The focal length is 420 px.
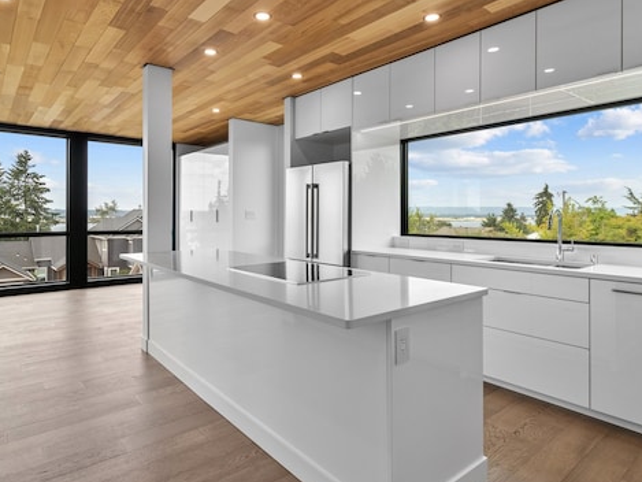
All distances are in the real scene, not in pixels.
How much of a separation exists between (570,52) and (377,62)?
4.97ft

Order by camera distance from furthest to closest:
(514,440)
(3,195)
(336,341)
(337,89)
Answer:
1. (3,195)
2. (337,89)
3. (514,440)
4. (336,341)

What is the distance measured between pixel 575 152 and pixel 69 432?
12.8ft

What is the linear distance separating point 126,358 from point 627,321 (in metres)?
3.59

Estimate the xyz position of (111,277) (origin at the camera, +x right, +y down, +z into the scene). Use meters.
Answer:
(-3.58, 0.62, 7.15)

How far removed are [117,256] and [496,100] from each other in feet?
21.1

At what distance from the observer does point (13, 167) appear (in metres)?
6.19

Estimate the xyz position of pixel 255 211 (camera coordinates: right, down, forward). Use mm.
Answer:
(-865, -388, 5509)

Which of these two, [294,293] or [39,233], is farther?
[39,233]

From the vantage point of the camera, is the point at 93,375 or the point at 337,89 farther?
the point at 337,89

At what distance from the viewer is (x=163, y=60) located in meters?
3.51

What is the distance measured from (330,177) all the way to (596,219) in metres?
2.24

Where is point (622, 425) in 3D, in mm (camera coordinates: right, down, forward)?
(1683, 1028, 2480)

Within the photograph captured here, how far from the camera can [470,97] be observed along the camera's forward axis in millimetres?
3094

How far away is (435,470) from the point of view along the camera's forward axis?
1767mm

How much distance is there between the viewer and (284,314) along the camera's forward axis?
2068 millimetres

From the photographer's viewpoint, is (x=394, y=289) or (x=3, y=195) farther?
(x=3, y=195)

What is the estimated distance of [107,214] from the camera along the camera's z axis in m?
7.13

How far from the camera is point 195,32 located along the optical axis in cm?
296

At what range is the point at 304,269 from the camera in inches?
102

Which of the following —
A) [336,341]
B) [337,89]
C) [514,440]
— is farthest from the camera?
[337,89]

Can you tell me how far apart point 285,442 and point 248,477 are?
0.22m

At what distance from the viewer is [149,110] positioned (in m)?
3.60
